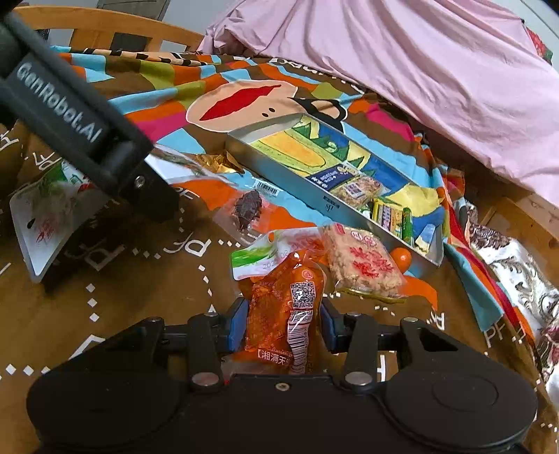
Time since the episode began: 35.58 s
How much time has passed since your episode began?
35.58 s have passed since the episode began.
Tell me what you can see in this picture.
A black gripper is positioned around a shiny reddish-orange packet on a colourful patterned cloth, with more packets nearby and in a tray behind it, and a pale pink cloth at the upper right.
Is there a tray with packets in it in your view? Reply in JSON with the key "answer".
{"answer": "yes"}
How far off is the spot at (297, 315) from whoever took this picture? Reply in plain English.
The camera is 12.5 cm from the spot at (297, 315).
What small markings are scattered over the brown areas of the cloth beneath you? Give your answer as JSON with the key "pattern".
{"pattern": "small white marks and dashes"}
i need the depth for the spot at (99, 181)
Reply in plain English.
The spot at (99, 181) sits about 5.4 cm away.
